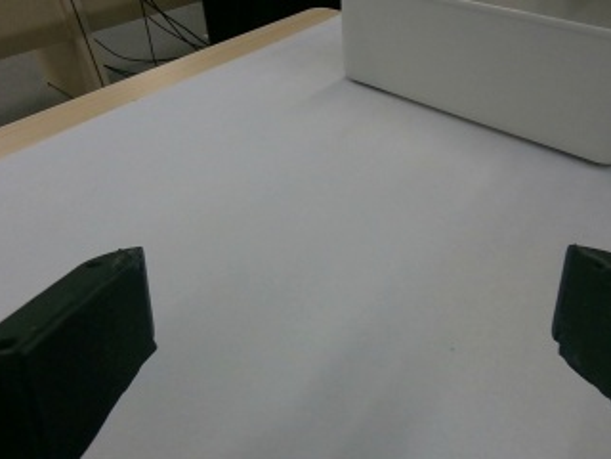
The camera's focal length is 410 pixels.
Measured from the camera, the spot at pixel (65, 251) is 26.0 cm away.
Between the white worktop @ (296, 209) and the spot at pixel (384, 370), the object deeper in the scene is the white worktop @ (296, 209).
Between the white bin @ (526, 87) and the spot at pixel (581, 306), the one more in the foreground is the spot at pixel (581, 306).
